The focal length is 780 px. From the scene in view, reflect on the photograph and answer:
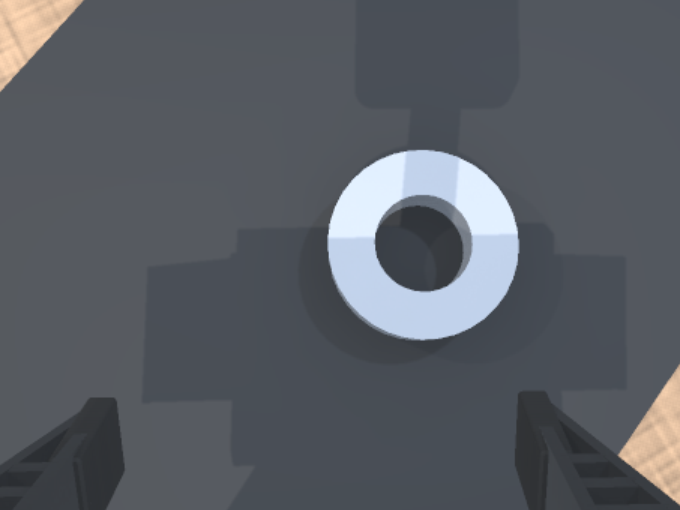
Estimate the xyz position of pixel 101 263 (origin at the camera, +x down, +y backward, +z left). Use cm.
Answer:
(0.3, -27.2, 8.2)

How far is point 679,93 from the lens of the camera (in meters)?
0.279

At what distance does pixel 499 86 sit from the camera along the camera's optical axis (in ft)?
0.917

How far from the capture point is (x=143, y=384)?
26.6 cm

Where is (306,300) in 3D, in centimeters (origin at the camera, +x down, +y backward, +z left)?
(1.6, -27.0, 1.1)

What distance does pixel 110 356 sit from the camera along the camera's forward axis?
0.878 feet

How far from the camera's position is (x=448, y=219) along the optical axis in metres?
0.273

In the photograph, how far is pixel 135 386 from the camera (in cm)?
26.6

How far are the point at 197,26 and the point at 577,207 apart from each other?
0.499ft

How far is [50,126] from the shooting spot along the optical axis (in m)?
0.278

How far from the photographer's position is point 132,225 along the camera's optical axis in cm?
27.3

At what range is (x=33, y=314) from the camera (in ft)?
0.884

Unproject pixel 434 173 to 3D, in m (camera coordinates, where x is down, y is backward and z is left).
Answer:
(-0.027, -0.256, -0.031)
